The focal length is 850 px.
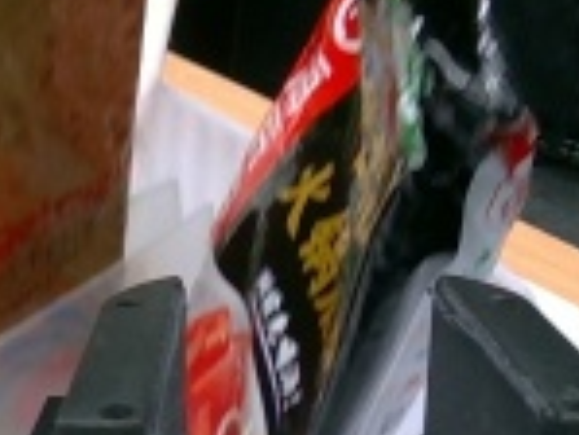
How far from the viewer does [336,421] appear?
14.7 cm

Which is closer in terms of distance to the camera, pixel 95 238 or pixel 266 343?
pixel 266 343

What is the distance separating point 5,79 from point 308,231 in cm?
7.8

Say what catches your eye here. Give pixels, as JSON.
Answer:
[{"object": "packet", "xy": [363, 188]}]

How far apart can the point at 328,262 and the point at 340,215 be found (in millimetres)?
11

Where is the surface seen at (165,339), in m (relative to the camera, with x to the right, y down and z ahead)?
(-0.013, 0.013, 0.087)

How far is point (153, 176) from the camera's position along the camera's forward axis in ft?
1.06

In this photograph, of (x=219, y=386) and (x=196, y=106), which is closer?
(x=219, y=386)

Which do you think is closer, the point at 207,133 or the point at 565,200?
the point at 207,133

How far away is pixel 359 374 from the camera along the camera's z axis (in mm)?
141

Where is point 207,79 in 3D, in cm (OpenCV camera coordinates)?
(-5.5, -9.1, 57.0)

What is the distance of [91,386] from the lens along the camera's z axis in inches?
3.03

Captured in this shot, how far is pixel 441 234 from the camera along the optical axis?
0.432ft

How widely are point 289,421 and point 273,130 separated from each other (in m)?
0.08

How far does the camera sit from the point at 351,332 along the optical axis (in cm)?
13.8

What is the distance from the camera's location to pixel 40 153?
0.21 meters

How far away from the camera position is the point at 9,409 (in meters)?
0.25
